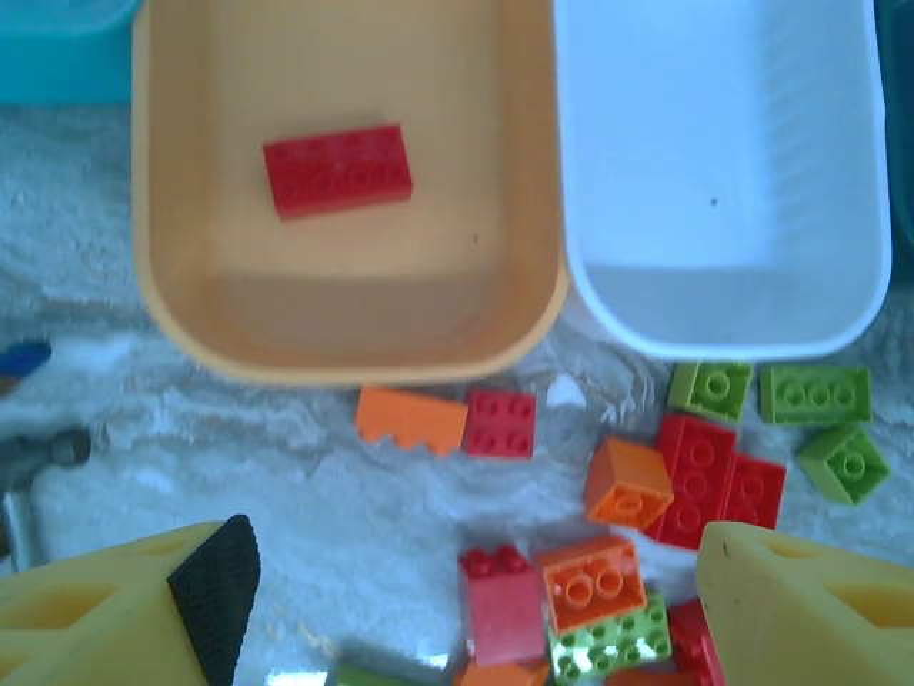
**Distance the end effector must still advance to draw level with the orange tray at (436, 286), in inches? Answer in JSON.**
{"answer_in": 8}

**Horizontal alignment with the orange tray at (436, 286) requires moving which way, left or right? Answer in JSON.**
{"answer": "left"}

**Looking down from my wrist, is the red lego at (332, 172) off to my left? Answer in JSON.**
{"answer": true}

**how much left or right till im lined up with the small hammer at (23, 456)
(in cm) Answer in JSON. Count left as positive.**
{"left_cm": 18}

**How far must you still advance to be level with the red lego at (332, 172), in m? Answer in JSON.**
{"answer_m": 0.19}

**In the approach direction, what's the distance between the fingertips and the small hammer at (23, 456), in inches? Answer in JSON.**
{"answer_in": 5}

